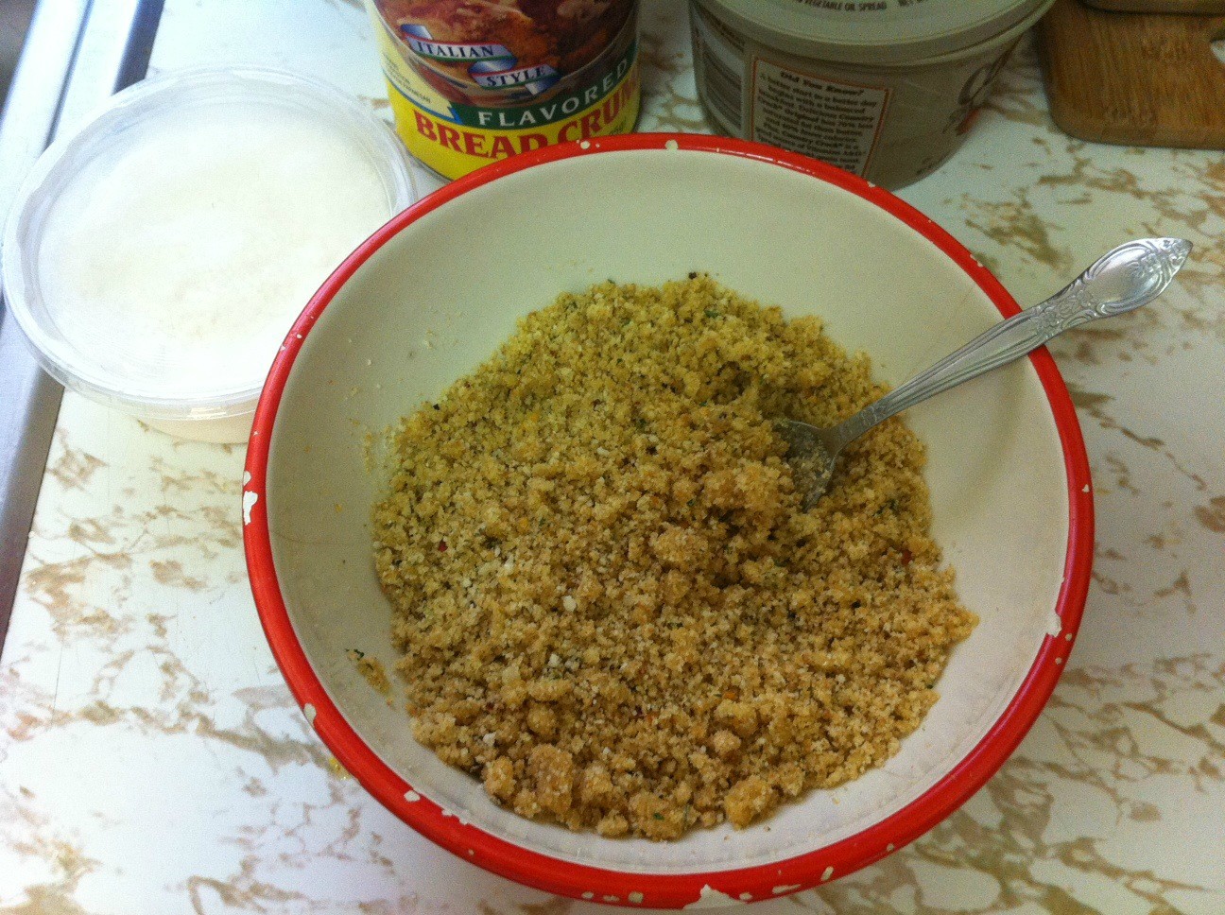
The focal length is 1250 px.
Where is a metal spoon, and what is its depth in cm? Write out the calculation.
Position in the image: (996, 349)
Opposite edges: (790, 463), (1187, 243)
Size in pixels = √((1187 - 790)² + (463 - 243)²) = 454 px
Actual size ≈ 11.9 cm
Depth = focal length · actual size / size in pixels = 1250 · 11.9 / 454 = 32.8 cm
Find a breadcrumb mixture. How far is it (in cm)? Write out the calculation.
Position in the image: (658, 570)
Opposite edges: (398, 467), (938, 673)
Size in pixels = √((938 - 398)² + (673 - 467)²) = 578 px
Actual size ≈ 16.2 cm
Depth = focal length · actual size / size in pixels = 1250 · 16.2 / 578 = 35.0 cm
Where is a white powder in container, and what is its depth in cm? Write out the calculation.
Position in the image: (205, 245)
Opposite edges: (62, 334), (359, 147)
Size in pixels = √((359 - 62)² + (334 - 147)²) = 351 px
Actual size ≈ 11.5 cm
Depth = focal length · actual size / size in pixels = 1250 · 11.5 / 351 = 41.0 cm
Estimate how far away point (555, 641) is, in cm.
34.0
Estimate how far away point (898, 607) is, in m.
0.344
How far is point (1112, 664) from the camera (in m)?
0.380
